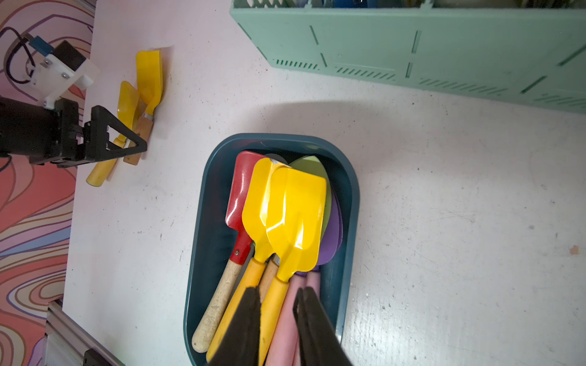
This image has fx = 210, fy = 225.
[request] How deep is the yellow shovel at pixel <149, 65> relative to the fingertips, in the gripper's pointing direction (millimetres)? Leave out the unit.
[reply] 339
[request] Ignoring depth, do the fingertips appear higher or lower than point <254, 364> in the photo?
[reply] higher
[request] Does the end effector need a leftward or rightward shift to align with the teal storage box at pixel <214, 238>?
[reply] left
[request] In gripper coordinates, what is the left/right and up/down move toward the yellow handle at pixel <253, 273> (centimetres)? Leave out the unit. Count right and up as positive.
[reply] -3.3, -8.9
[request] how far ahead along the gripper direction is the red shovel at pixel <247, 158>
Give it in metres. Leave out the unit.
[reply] 0.153
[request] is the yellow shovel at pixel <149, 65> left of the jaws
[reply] yes
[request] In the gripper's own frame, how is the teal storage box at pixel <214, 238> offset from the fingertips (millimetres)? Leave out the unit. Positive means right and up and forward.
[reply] -87, -84, 137
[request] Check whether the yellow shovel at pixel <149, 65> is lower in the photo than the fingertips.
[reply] no
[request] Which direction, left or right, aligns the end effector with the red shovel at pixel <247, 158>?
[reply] left
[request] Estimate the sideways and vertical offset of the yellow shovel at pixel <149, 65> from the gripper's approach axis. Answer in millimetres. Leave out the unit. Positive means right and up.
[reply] -236, 99
